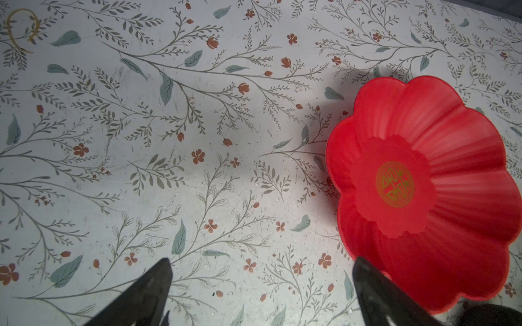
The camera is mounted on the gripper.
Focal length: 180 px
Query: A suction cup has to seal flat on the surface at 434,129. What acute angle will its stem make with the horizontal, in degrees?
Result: 53 deg.
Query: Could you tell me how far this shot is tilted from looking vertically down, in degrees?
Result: 13 deg.
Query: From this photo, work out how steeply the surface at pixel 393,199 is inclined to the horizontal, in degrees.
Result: 0 deg.
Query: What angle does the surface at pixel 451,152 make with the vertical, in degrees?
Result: 53 deg.
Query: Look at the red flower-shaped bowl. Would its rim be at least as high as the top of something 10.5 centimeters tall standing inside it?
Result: No.
